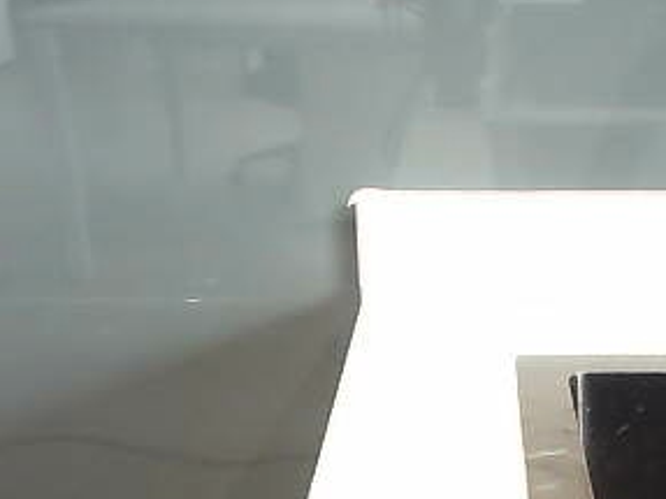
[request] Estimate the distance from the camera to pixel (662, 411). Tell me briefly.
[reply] 471 mm, roughly.
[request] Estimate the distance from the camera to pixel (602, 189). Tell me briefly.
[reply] 605 mm, roughly.
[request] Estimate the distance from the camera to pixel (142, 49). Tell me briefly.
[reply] 604 mm, roughly.
